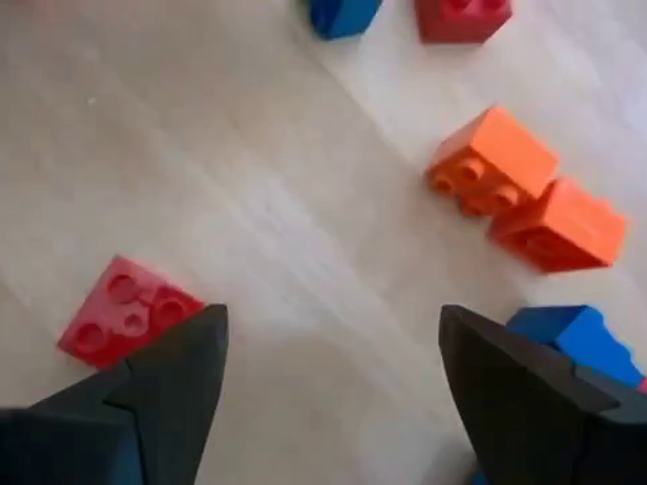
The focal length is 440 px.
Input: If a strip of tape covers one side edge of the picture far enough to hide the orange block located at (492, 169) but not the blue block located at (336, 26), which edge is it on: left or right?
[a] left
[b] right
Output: [b]
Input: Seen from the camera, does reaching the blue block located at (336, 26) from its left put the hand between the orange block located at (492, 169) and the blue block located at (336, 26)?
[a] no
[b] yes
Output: [a]
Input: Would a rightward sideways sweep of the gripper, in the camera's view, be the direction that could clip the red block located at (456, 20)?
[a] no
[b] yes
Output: [b]
